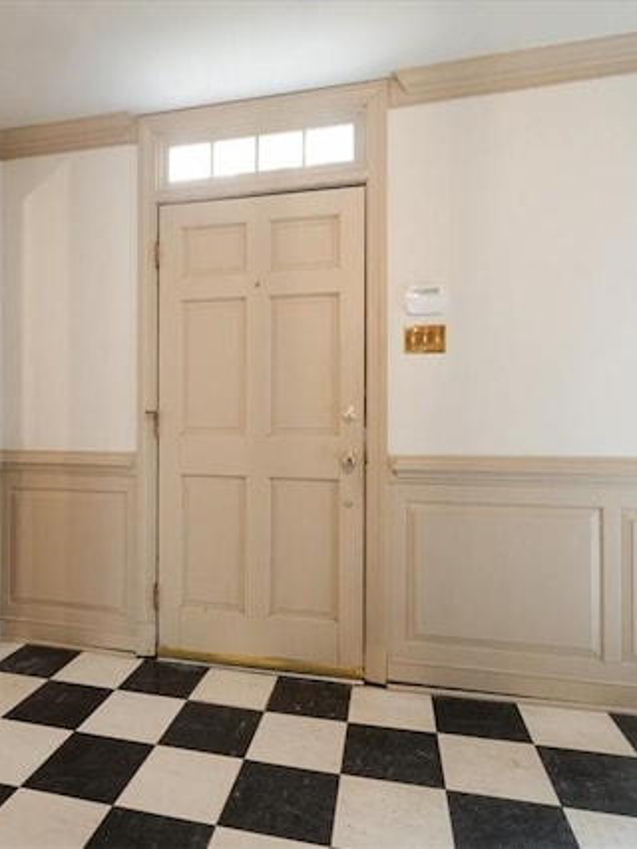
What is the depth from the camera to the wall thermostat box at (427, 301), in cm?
239.8
